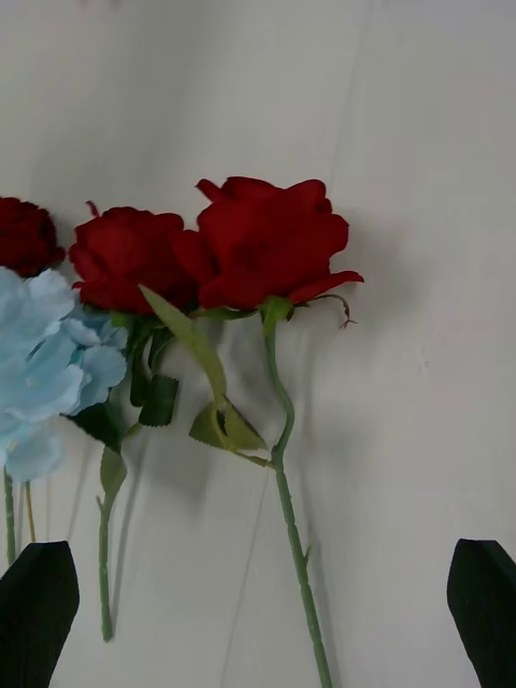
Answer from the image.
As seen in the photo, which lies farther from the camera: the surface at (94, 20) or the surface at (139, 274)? Given the surface at (94, 20) and the surface at (139, 274), the farther one from the lens is the surface at (94, 20).
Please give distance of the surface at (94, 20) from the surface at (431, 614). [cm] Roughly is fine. Going straight from the surface at (94, 20) to the surface at (431, 614) covers 45 cm.
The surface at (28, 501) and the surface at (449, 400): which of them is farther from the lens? Of the surface at (28, 501) and the surface at (449, 400), the one sitting further away is the surface at (28, 501).
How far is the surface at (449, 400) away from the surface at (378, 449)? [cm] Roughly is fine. The distance separating the surface at (449, 400) and the surface at (378, 449) is roughly 4 cm.
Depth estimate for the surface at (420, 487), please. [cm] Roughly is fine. Relative to the camera, the surface at (420, 487) sits at a depth of 21 cm.
